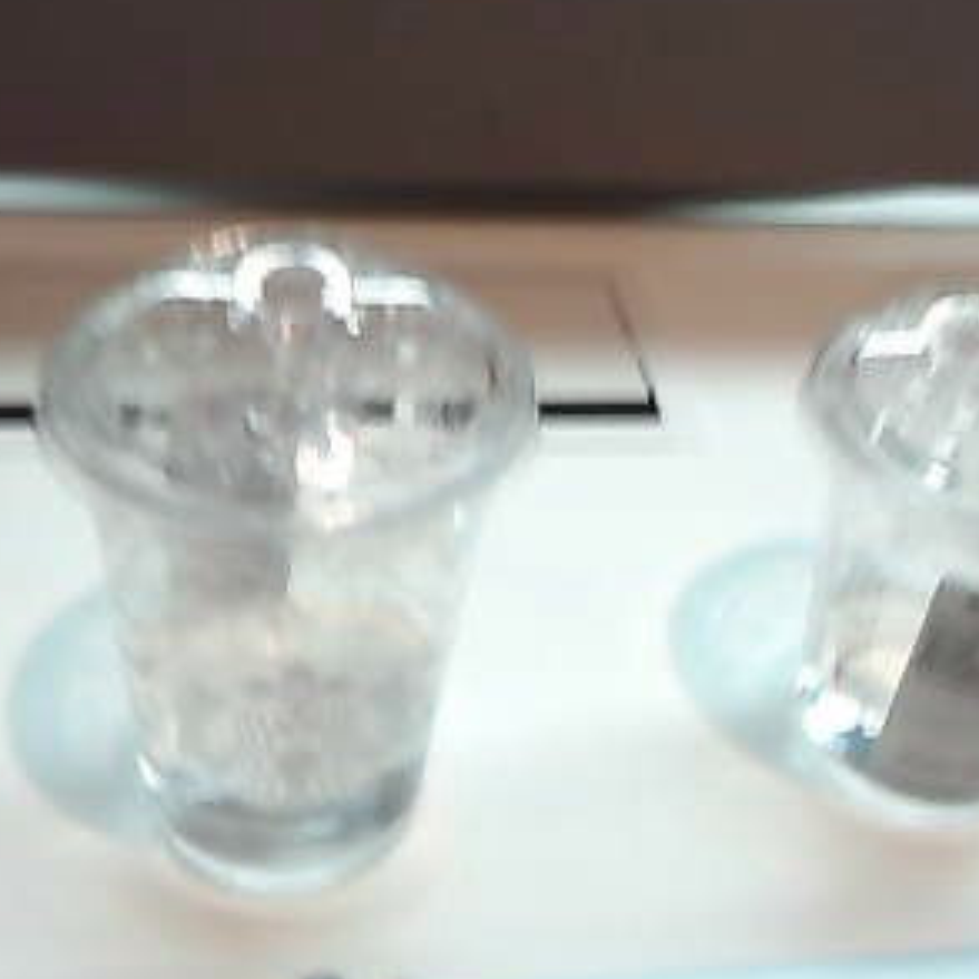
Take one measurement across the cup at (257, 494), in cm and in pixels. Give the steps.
Physical span ≈ 13.8 cm
Edges: (154, 817), (338, 245)
Apparent span = sqrt((338 - 154)^2 + (817 - 245)^2) = 601 px
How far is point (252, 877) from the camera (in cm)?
34.5
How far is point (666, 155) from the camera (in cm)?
61.1
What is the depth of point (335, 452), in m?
0.28
